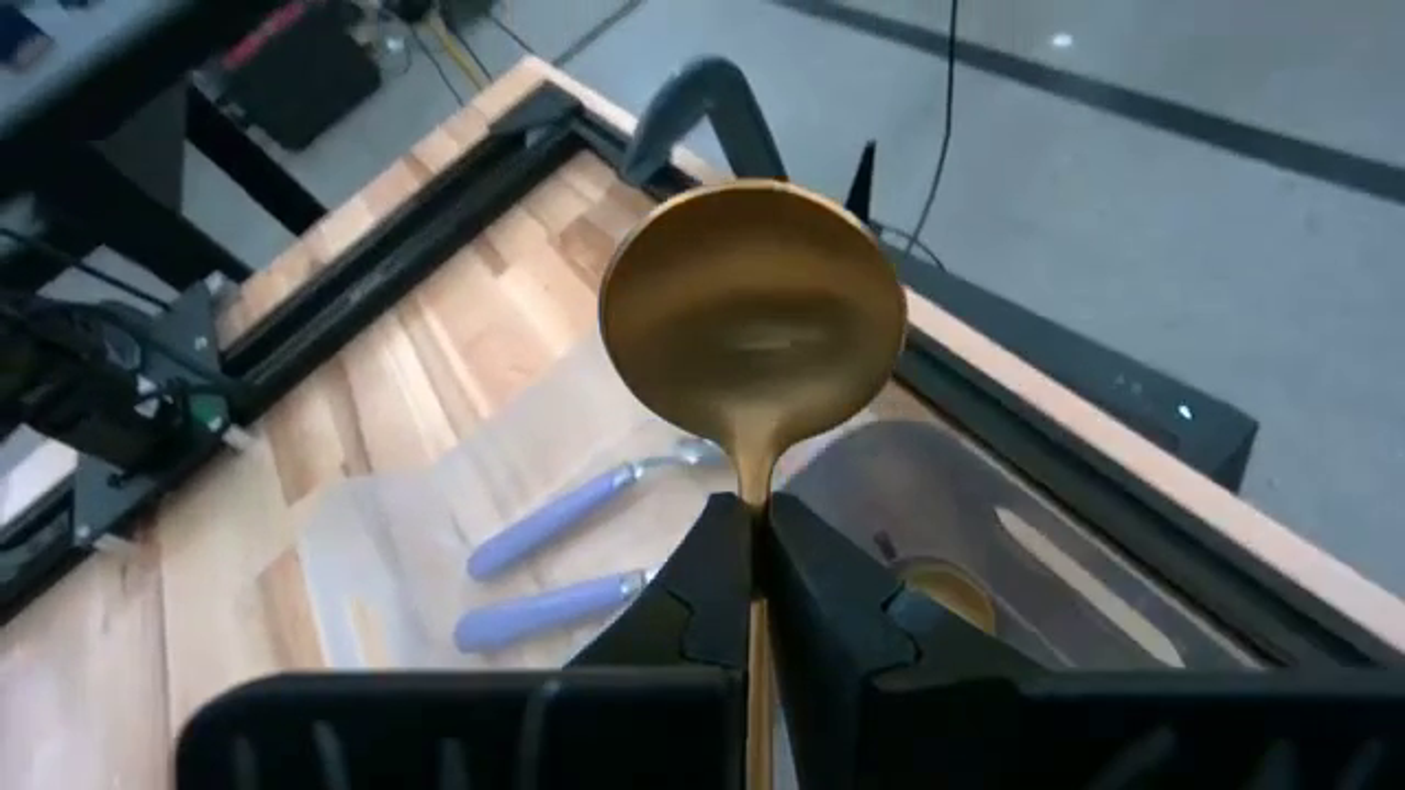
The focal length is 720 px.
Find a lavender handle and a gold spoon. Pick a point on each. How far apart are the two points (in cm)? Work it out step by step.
Lavender handle: at (549, 523), depth ≈ 33.5 cm
Gold spoon: at (754, 306), depth ≈ 10.8 cm
Offset in the image plane ≈ 10.6 cm
Depth offset = 33.5 − 10.8 = 22.7 cm
Straight-line distance = √(offset in the image plane² + depth offset²) = √(10.6² + 22.7²) = 25.1 cm
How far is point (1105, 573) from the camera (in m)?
0.234
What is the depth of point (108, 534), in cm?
46.7
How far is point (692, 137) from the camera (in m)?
0.467
